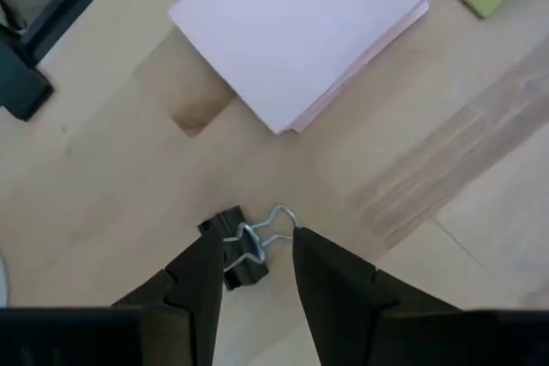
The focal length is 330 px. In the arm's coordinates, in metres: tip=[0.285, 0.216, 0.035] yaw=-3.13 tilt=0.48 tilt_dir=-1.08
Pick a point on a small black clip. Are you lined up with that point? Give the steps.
Small black clip: pixel (234, 255)
Where the gripper would land: (270, 230)
Offset right in the image ~ -0.016 m
Offset up in the image ~ -0.011 m
Image right, in the arm's axes = (cos(yaw), sin(yaw)) = (cos(-3.13), sin(-3.13)) = (-1.000, -0.012)
Image up, in the arm's axes = (-sin(yaw), cos(yaw)) = (0.012, -1.000)
Move = offset right * image right + offset up * image up = -0.016 * (-1.000, -0.012) + (-0.011) * (0.012, -1.000) = (0.016, 0.011) m
Goal = tip + move = (0.285, 0.216) + (0.016, 0.011) = (0.301, 0.227) m
Length of the move = sqrt(0.016**2 + 0.011**2) = 0.019 m
Lined up (within 0.02 m)? 0.019 < 0.02, so yes
